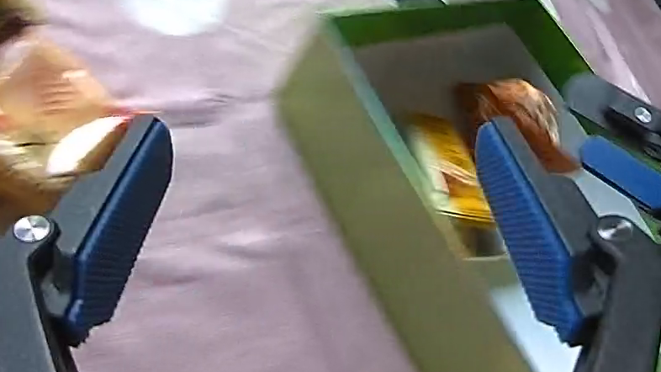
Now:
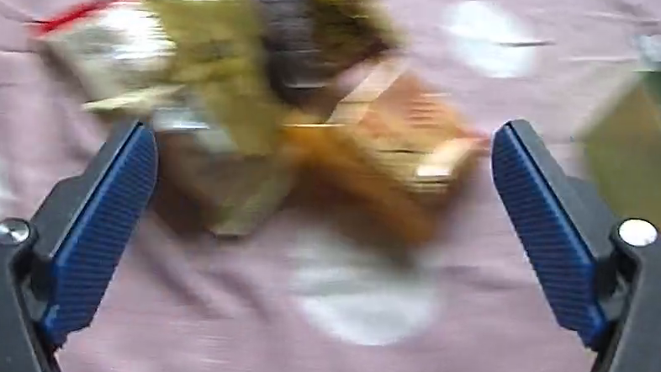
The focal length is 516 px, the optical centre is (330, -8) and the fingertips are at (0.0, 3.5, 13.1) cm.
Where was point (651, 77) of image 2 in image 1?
[331, 23]
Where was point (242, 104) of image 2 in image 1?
out of view
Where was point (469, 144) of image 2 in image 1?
[116, 124]
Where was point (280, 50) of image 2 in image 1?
out of view
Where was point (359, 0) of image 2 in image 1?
out of view
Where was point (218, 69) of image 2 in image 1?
out of view
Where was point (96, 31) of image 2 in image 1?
out of view
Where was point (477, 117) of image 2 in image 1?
[141, 87]
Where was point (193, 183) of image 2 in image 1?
out of view
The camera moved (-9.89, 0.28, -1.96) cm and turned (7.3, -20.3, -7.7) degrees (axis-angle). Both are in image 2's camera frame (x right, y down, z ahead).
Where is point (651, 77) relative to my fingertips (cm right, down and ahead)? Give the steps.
Match in image 1: (331, 23)
Lens distortion: too large to triangulate
Depth by eye ≈ 25.2 cm
Right of the camera ≈ 18.4 cm
Down from the camera ≈ 4.9 cm
Offset = (right, down, depth) - fingertips = (18.4, 4.9, 25.2) - (0.0, 3.5, 13.1) = (18.4, 1.4, 12.1) cm
Would closing now pinch that exact spot? no
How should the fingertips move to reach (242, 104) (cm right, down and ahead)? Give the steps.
Match in image 1: out of view, so can't triangulate
Depth by eye ≈ 21.7 cm
Right of the camera ≈ -3.8 cm
Down from the camera ≈ 4.9 cm
Offset = (right, down, depth) - fingertips = (-3.8, 4.9, 21.7) - (0.0, 3.5, 13.1) = (-3.8, 1.4, 8.6) cm
Would closing now pinch that exact spot? no
